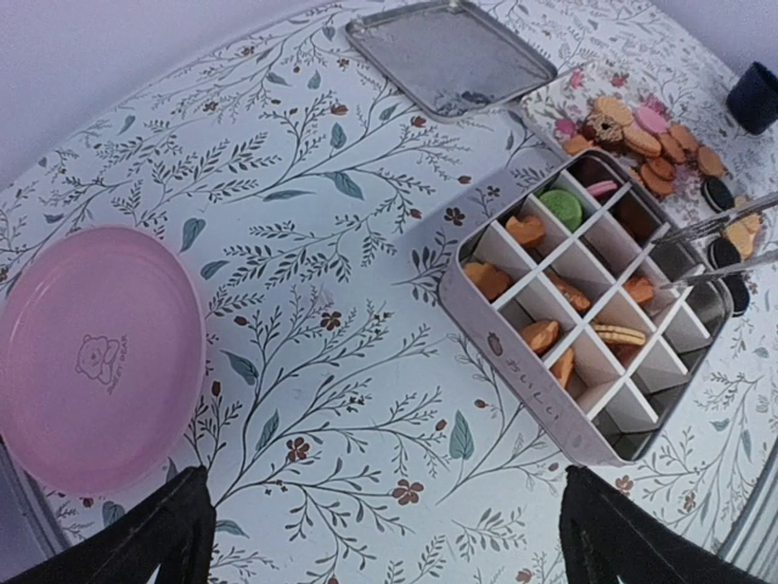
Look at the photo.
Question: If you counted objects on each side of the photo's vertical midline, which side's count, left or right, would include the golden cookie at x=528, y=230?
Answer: Right.

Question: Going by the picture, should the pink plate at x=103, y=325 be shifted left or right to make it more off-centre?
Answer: Left.

